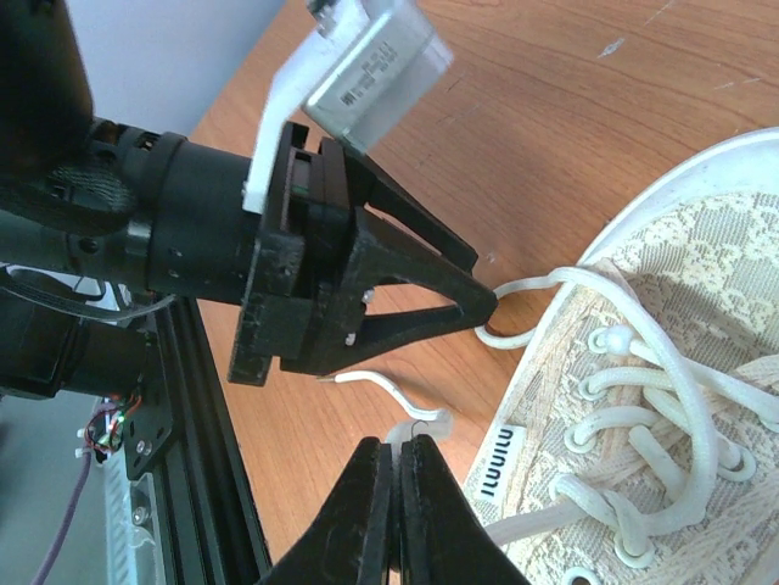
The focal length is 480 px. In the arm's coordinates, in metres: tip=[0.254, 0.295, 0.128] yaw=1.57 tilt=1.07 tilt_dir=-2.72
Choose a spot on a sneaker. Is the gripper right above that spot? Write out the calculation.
Sneaker: pixel (626, 468)
Spot straight below the gripper: (516, 485)
Error right in the image ≈ 0.029 m
Error up in the image ≈ 0.003 m
Image right, in the arm's axes = (cos(yaw), sin(yaw)) = (cos(1.57), sin(1.57)) = (0.001, 1.000)
Image up, in the arm's axes = (-sin(yaw), cos(yaw)) = (-1.000, 0.001)
Move = error right × image right + error up × image up = 0.029 × (0.001, 1.000) + 0.003 × (-1.000, 0.001) = (-0.003, 0.029) m
New position = tip + move = (0.254, 0.295) + (-0.003, 0.029) = (0.251, 0.324) m
Distance to move = √((-0.003)² + 0.029²) = 0.029 m
Lined up (within 0.02 m)? 0.029 ≥ 0.02, so no
